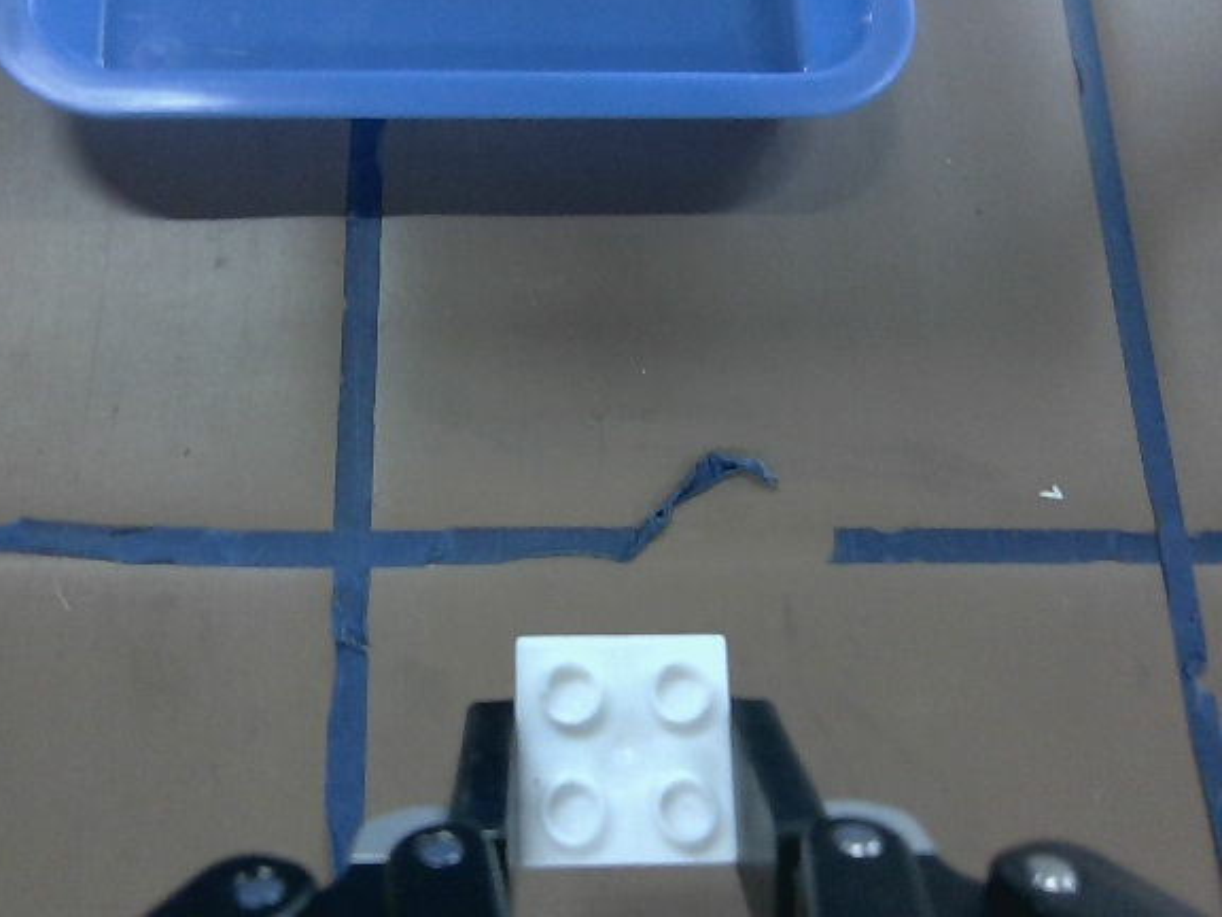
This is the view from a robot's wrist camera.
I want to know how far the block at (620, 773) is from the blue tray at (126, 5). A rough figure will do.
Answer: The direct distance between the block at (620, 773) and the blue tray at (126, 5) works out to 28 centimeters.
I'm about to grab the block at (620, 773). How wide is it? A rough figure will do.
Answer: From the image, the width of the block at (620, 773) is estimated at 3 centimeters.
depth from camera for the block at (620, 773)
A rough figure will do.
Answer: The distance between the lens and the block at (620, 773) is 14 centimeters.
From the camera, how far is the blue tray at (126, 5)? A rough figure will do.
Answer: The distance between the lens and the blue tray at (126, 5) is 30 centimeters.
